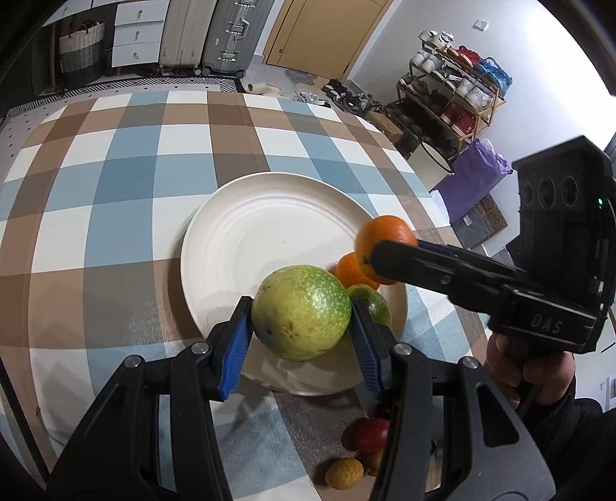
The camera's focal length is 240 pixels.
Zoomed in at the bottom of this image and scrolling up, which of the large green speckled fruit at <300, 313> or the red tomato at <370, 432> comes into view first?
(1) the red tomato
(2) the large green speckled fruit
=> 1
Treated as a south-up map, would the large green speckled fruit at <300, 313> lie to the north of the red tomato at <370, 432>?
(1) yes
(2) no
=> 2
